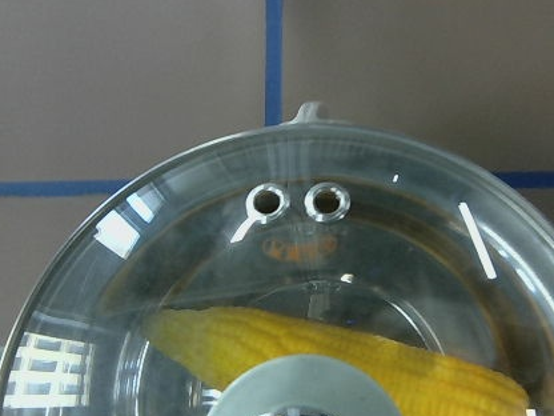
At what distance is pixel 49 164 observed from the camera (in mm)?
396

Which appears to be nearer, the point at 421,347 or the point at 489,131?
the point at 421,347

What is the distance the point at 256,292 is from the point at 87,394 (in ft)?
0.288

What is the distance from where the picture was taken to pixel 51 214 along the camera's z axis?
392mm

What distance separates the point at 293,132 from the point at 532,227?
0.101 m

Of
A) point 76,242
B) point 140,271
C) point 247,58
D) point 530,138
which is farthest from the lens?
point 247,58

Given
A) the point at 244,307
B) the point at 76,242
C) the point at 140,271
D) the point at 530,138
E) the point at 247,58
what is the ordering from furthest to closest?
the point at 247,58
the point at 530,138
the point at 244,307
the point at 140,271
the point at 76,242

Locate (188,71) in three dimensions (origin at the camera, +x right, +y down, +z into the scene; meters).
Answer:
(-0.055, -0.086, 0.393)

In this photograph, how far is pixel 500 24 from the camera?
371mm

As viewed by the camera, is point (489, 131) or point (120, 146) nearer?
point (489, 131)

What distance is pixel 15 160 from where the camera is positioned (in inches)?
15.73

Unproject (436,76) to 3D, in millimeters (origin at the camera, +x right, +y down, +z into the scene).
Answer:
(98, -81, 372)

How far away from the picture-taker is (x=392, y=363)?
26.9 centimetres

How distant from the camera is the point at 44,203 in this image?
0.394 m

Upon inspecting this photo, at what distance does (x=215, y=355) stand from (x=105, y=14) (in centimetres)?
24.2

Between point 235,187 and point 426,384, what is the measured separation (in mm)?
119

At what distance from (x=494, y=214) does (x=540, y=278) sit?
3.1 cm

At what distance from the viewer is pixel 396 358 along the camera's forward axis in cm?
27.0

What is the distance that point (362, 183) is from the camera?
25.9cm

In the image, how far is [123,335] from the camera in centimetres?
27.5

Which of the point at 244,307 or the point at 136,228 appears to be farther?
the point at 244,307

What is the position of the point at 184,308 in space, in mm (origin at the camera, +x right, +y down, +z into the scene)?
(-43, 47, 293)

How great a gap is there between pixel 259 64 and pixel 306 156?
0.496ft
